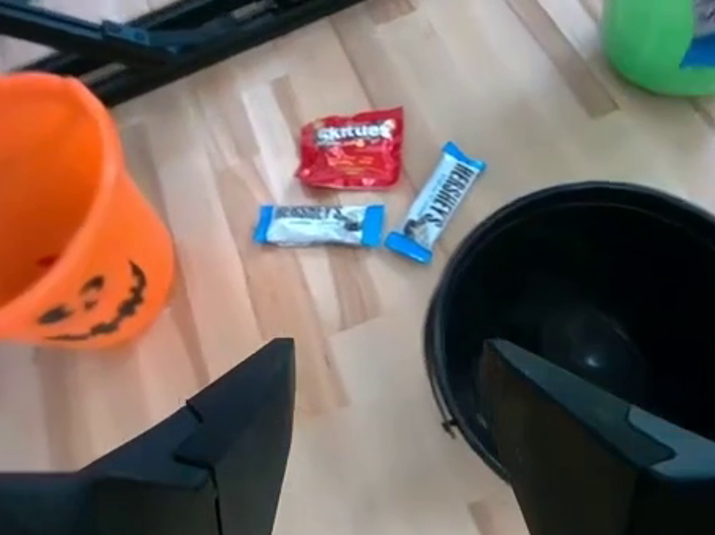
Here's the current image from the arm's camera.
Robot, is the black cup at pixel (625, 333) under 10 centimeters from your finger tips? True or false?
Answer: false
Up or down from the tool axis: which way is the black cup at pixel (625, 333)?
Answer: down
